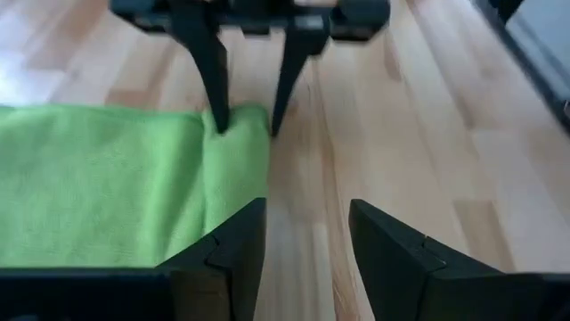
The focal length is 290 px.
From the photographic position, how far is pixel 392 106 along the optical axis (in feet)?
0.854

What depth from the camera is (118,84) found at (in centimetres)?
24.6

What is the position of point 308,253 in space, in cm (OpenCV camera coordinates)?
(1.3, 5.5, 17.7)

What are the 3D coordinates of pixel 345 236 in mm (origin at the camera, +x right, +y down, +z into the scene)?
(37, 47, 185)

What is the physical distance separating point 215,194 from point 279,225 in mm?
46

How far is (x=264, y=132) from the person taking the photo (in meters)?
0.224

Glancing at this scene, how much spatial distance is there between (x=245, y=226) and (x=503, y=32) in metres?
0.427

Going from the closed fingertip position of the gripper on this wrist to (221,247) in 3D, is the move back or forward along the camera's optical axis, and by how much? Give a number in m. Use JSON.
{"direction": "back", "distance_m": 0.042}

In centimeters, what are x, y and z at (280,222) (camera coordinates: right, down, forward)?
(-0.5, 3.8, 18.7)

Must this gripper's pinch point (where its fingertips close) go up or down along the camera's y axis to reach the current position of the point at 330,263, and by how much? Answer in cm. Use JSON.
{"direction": "down", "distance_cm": 4.2}

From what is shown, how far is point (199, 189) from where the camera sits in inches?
7.69

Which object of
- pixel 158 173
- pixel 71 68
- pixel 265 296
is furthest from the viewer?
pixel 71 68

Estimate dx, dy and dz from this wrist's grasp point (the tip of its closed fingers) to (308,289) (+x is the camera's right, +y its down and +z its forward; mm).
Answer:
(2, 53, 55)

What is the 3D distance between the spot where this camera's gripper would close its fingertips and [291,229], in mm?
79

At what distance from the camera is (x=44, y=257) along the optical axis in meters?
0.161

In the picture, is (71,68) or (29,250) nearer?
(29,250)

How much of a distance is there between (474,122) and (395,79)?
8.1cm

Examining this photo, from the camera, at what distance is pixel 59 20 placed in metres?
0.290

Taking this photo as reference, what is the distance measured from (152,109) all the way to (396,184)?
7.89 inches

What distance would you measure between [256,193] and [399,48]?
0.237 meters

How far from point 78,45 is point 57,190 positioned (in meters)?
0.164

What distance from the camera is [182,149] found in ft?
0.697

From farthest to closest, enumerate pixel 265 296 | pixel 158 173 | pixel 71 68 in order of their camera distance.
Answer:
pixel 71 68 > pixel 158 173 > pixel 265 296

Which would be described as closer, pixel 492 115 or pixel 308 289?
pixel 308 289

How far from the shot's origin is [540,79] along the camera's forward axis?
304mm

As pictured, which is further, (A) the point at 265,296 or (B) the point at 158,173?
(B) the point at 158,173

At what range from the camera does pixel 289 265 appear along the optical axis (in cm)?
17.2
